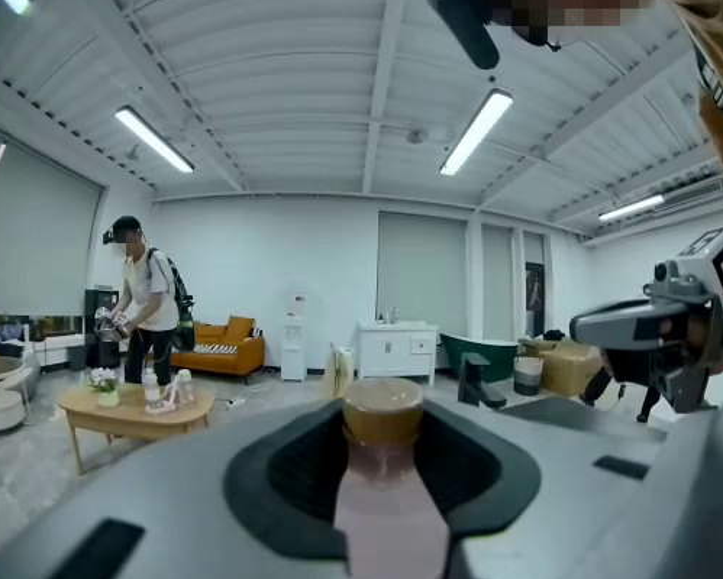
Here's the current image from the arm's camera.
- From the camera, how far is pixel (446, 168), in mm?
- 2076 millimeters
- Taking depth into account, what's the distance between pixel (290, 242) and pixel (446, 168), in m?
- 2.261 meters
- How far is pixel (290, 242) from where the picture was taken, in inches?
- 120.7 inches
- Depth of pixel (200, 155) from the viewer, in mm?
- 2243 millimeters
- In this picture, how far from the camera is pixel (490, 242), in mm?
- 3421 millimeters
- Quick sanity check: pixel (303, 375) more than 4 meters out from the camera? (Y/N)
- N
